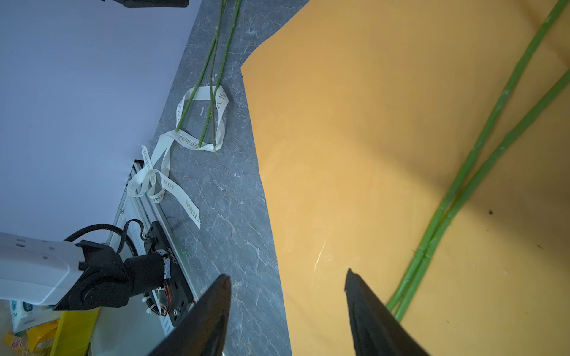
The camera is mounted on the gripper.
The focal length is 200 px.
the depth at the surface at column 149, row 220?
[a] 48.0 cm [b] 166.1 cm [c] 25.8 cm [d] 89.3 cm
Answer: [a]
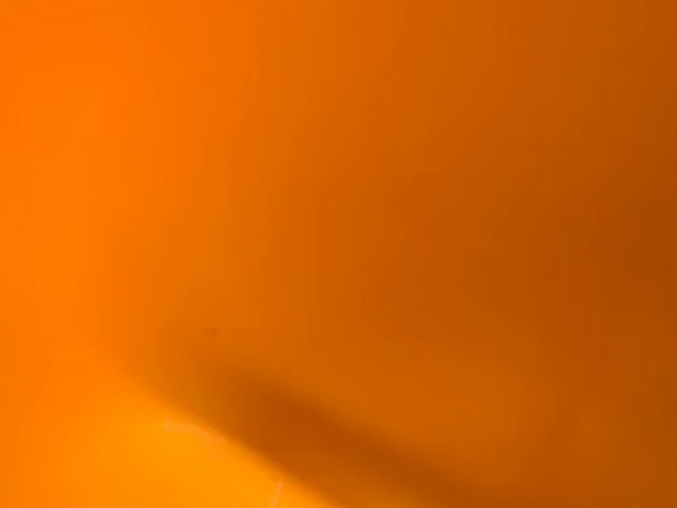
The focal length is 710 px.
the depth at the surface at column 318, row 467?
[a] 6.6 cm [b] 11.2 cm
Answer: [b]
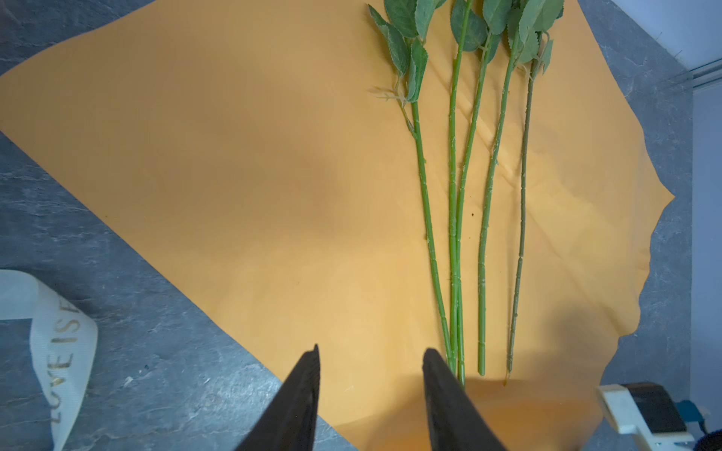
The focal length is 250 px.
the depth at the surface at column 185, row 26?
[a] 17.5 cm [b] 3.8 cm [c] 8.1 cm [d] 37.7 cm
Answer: [a]
